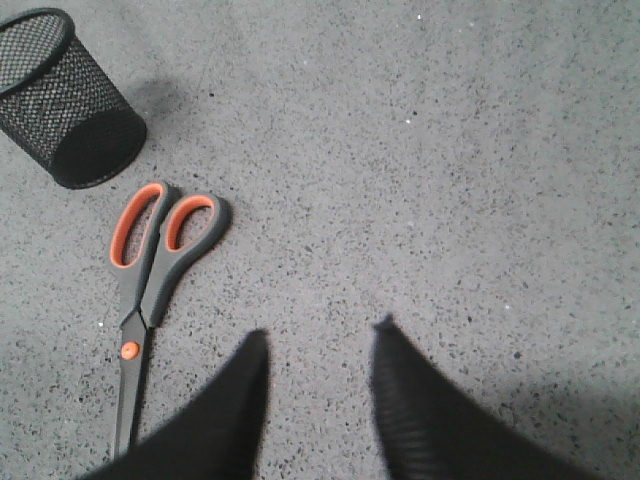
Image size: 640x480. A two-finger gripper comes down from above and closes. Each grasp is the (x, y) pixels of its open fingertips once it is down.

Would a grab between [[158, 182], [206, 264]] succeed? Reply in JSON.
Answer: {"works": true}

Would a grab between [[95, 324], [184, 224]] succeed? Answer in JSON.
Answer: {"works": false, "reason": "finger_hits_object"}

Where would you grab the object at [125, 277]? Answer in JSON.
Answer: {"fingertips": [[95, 259], [193, 285]]}

